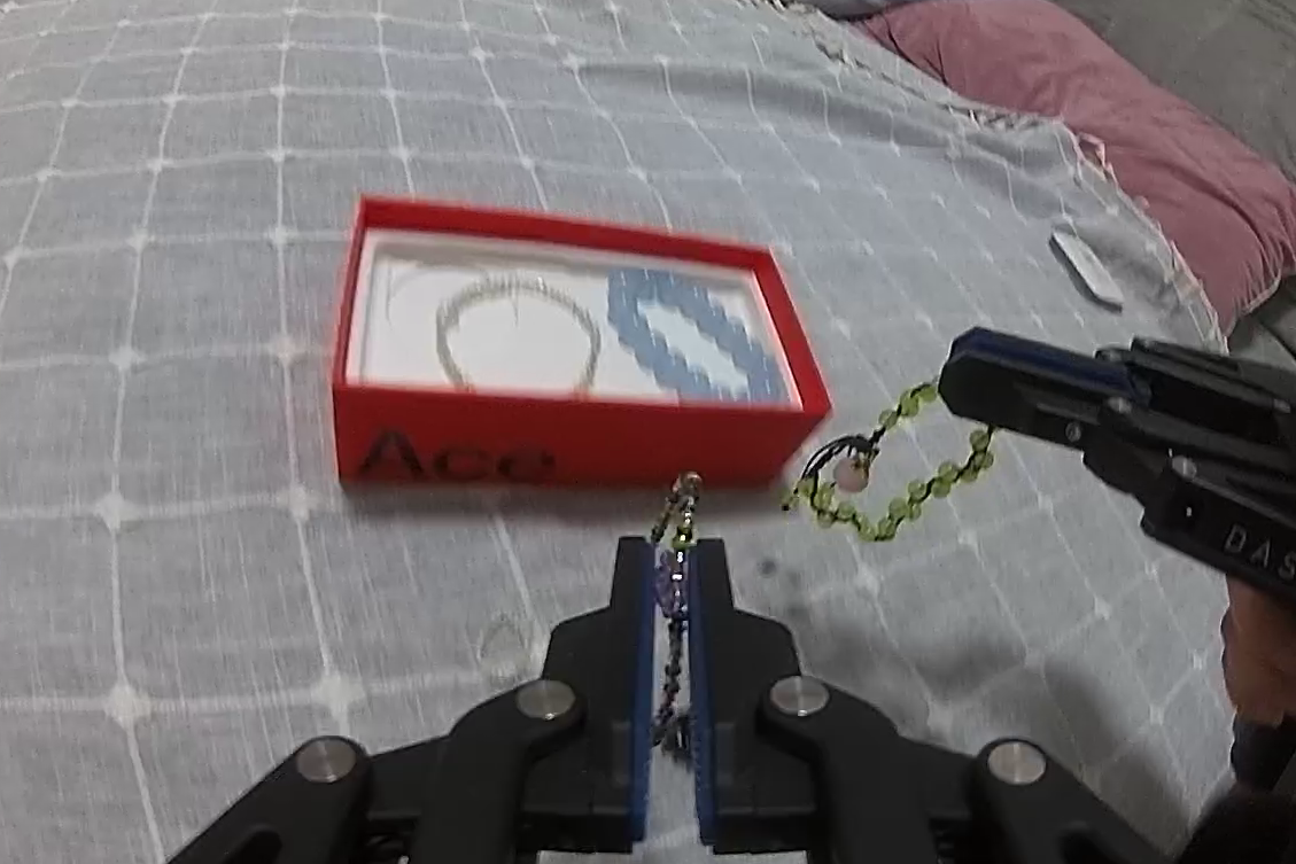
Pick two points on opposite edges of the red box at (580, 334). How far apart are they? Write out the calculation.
Actual size ≈ 10.7 cm
Endpoints: (578, 484), (582, 220)
Apparent size = √((582 − 578)² + (484 − 220)²) = 264 px
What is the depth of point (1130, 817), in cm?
23.8
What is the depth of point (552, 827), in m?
0.067
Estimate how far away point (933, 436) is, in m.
0.360
